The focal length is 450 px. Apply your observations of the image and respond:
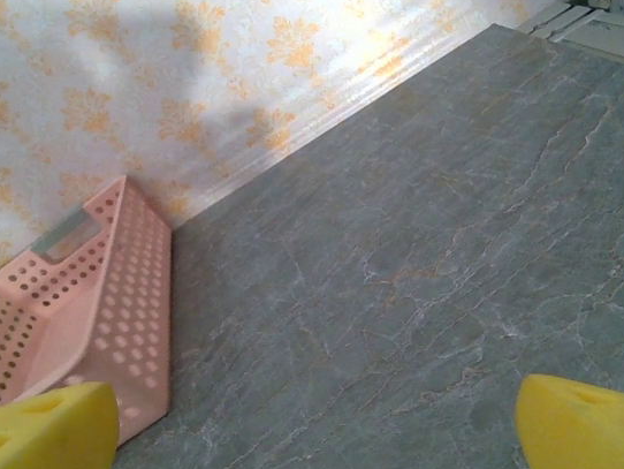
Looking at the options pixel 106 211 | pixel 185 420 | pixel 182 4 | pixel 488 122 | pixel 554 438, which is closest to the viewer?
pixel 554 438

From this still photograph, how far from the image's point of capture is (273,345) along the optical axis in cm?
29.9

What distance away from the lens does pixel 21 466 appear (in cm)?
6.6

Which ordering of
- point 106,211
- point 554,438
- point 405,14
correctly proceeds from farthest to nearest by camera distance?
point 106,211 → point 405,14 → point 554,438

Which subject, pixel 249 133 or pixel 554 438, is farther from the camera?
pixel 249 133

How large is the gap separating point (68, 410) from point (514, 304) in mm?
205

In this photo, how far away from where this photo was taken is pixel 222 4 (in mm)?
419

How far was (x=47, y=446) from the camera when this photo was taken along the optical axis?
0.07 metres

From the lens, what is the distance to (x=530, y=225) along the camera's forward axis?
253 millimetres

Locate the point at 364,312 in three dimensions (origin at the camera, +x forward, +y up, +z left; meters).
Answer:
(0.275, -0.048, -0.032)

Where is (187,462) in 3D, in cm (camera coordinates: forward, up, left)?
(27.0, -13.7, 7.5)

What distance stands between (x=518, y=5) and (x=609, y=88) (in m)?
0.21

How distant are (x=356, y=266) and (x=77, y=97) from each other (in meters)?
0.34

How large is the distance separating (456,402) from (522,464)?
3.7cm

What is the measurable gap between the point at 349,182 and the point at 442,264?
147 millimetres

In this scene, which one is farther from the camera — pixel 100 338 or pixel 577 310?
pixel 100 338

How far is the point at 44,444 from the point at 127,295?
30.4 centimetres

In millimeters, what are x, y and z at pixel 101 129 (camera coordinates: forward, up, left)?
(466, 109, 219)

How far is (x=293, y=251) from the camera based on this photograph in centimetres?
36.5

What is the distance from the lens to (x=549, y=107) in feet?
1.03

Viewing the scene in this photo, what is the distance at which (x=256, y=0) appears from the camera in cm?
42.2

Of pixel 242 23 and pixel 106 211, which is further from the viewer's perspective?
pixel 106 211

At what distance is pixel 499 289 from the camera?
235mm
